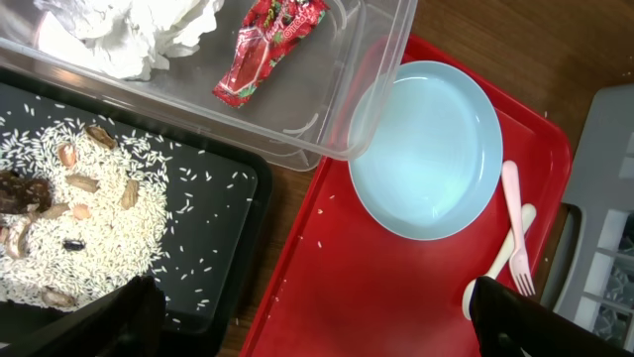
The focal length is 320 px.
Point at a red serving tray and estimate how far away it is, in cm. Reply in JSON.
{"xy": [362, 298], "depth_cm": 33.8}
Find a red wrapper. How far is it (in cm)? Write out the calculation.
Location: (280, 20)
Edge pixels: (243, 24), (281, 58)
Size in pixels = sqrt((281 - 243)^2 + (58 - 24)^2) = 51 px
True size ≈ 4.3 cm
Distance from the camera = focal length * true size / size in pixels = 320 * 4.3 / 51 = 27.0 cm
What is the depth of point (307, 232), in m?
0.32
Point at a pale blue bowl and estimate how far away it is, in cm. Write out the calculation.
Location: (426, 172)
Edge pixels: (393, 231), (472, 80)
Size in pixels = sqrt((472 - 393)^2 + (231 - 80)^2) = 170 px
True size ≈ 18.3 cm
Distance from the camera = focal length * true size / size in pixels = 320 * 18.3 / 170 = 34.4 cm
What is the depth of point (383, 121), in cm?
33.4
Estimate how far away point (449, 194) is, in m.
0.36
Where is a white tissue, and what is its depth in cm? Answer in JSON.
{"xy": [131, 31], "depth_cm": 25.3}
